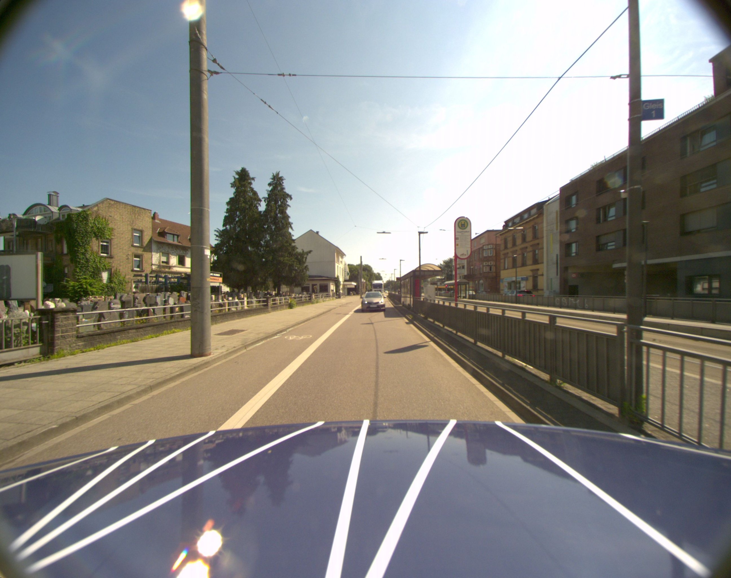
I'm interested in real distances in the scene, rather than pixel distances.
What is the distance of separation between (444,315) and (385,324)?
361 cm

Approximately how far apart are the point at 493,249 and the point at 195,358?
58.4 metres

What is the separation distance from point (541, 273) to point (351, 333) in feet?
123

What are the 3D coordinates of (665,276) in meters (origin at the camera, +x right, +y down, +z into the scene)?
(30.01, -1.51, 25.82)

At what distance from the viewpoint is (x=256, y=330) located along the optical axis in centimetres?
1035

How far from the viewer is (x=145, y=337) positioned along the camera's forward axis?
24.2 feet

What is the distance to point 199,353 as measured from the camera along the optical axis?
21.3 ft

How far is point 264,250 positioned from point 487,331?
29342mm

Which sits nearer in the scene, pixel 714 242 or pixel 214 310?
pixel 214 310

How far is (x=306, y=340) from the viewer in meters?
8.66

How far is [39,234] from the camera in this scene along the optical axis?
90.7 feet

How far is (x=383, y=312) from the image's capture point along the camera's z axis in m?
18.6

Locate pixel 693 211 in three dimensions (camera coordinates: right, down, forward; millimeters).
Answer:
(23772, -5847, 18678)

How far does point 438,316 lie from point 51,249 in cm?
4074

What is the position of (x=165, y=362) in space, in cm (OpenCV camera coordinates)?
(-392, 138, 500)

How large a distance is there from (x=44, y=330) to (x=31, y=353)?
137 centimetres

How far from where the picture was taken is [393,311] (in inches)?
757

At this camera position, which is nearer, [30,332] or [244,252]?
[30,332]

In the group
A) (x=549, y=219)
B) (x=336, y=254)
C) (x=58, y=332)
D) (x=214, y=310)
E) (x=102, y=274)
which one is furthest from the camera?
(x=336, y=254)

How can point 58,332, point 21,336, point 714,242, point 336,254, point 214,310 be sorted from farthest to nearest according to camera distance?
1. point 336,254
2. point 714,242
3. point 214,310
4. point 58,332
5. point 21,336

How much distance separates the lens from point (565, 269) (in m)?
31.9

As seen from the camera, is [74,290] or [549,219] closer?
[74,290]

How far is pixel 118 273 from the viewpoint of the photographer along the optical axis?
98.7 ft
